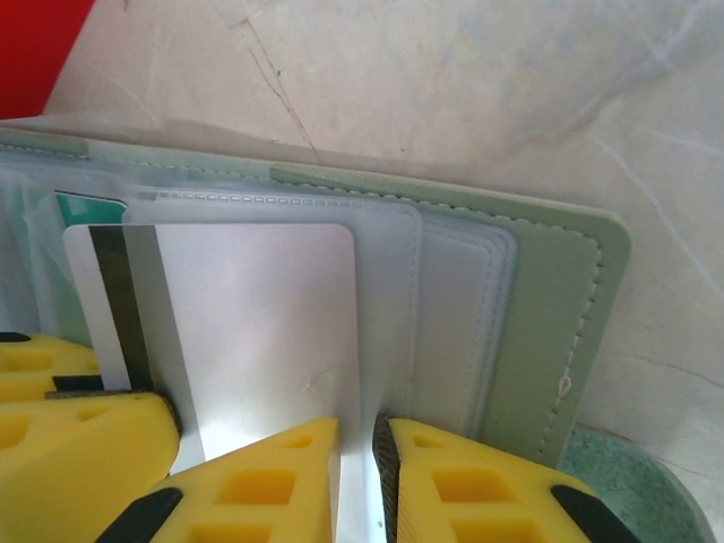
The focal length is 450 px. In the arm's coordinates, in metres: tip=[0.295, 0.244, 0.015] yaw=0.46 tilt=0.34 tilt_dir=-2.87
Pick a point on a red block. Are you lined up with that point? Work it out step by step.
Red block: pixel (39, 28)
Going straight down, the gripper lands at: (363, 440)
Gap right in the picture ~ -0.058 m
Gap up in the picture ~ 0.079 m
Picture right, in the arm's axes = (cos(yaw), sin(yaw)) = (cos(0.46), sin(0.46)) = (0.896, 0.444)
Picture up, in the arm's axes = (-sin(yaw), cos(yaw)) = (-0.444, 0.896)
Move = gap right * picture right + gap up * picture up = -0.058 * (0.896, 0.444) + 0.079 * (-0.444, 0.896) = (-0.087, 0.045) m
Target = tip + move = (0.295, 0.244) + (-0.087, 0.045) = (0.208, 0.289) m
Length of the move = sqrt((-0.087)**2 + 0.045**2) = 0.098 m
Lined up (within 0.02 m)? 0.098 >= 0.02, so no
